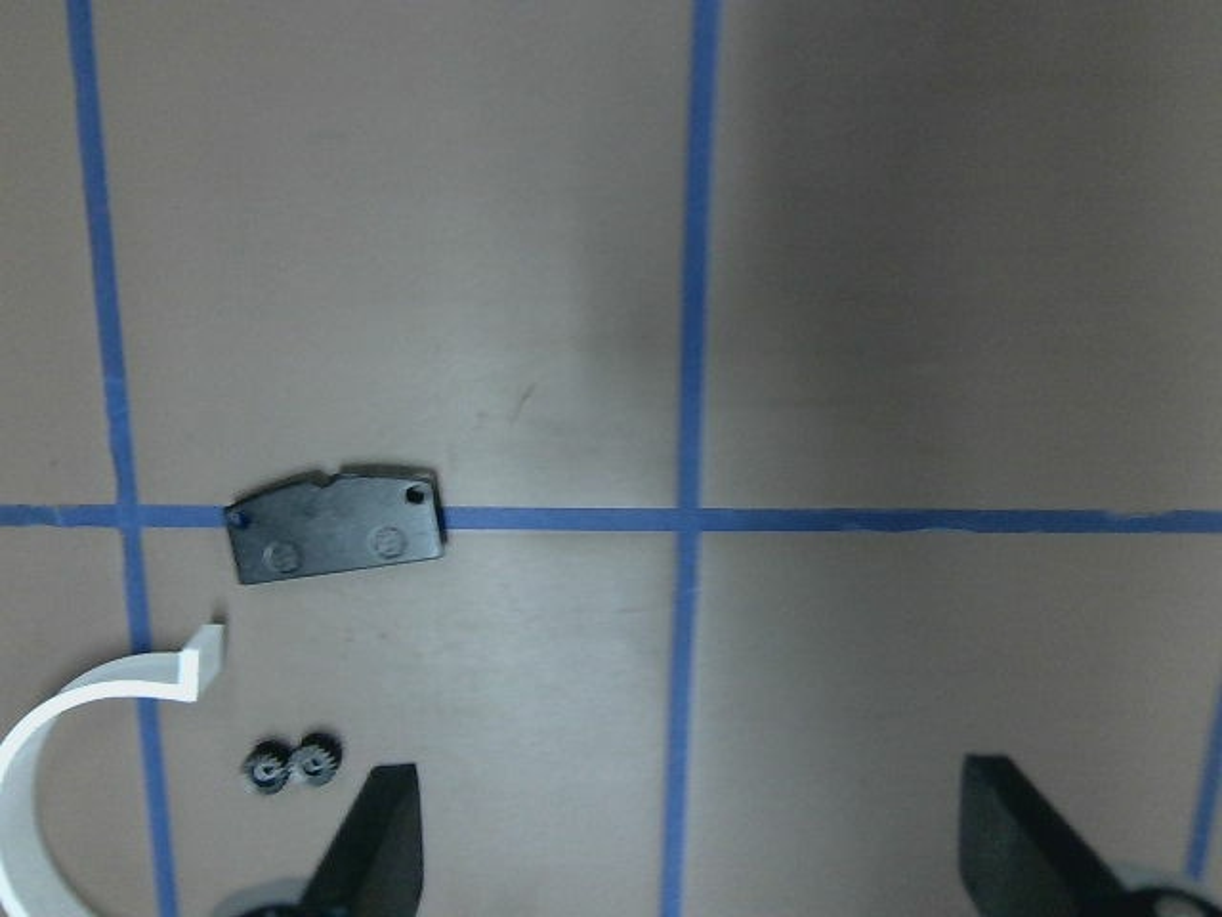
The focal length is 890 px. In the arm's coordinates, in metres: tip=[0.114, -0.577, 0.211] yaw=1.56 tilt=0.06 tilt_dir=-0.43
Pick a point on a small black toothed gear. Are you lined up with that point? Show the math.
Small black toothed gear: pixel (316, 759)
Where the gripper would land: (662, 508)
Gap right in the picture ≈ -0.157 m
Gap up in the picture ≈ -0.113 m
Picture right, in the arm's axes = (cos(yaw), sin(yaw)) = (cos(1.56), sin(1.56)) = (0.011, 1.000)
Picture up, in the arm's axes = (-sin(yaw), cos(yaw)) = (-1.000, 0.011)
Move = gap right × picture right + gap up × picture up = -0.157 × (0.011, 1.000) + (-0.113) × (-1.000, 0.011) = (0.111, -0.158) m
New position = tip + move = (0.114, -0.577) + (0.111, -0.158) = (0.225, -0.735) m
Distance to move = √(0.111² + (-0.158)²) = 0.193 m
Lined up (within 0.02 m)? 0.193 ≥ 0.02, so no
